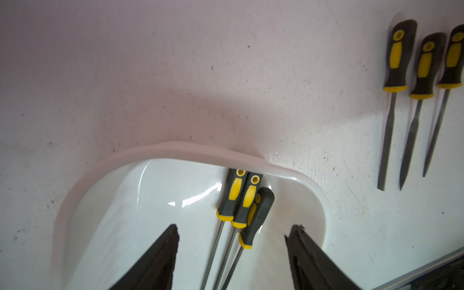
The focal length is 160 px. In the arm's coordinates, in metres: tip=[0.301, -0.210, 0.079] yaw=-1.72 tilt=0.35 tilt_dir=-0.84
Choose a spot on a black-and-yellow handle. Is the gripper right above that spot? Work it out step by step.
Black-and-yellow handle: at (402, 37)
Going straight down, the gripper lands at: (217, 183)
Error right in the picture ≈ 0.181 m
Error up in the picture ≈ 0.130 m
Picture right, in the arm's axes = (cos(yaw), sin(yaw)) = (cos(-1.72), sin(-1.72)) = (-0.149, -0.989)
Picture up, in the arm's axes = (-sin(yaw), cos(yaw)) = (0.989, -0.149)
Move = error right × picture right + error up × picture up = 0.181 × (-0.149, -0.989) + 0.130 × (0.989, -0.149) = (0.102, -0.198) m
New position = tip + move = (0.301, -0.210) + (0.102, -0.198) = (0.403, -0.408) m
Distance to move = √(0.102² + (-0.198)²) = 0.223 m
Lined up (within 0.02 m)? 0.223 ≥ 0.02, so no
